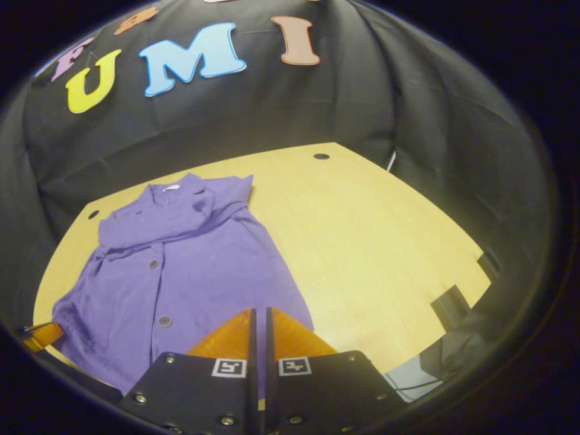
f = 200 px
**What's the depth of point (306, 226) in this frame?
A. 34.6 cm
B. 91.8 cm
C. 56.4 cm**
A

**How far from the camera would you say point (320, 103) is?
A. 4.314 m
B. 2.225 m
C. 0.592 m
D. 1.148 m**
C

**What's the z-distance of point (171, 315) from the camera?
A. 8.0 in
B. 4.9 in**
A

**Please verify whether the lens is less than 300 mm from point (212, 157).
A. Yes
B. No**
B

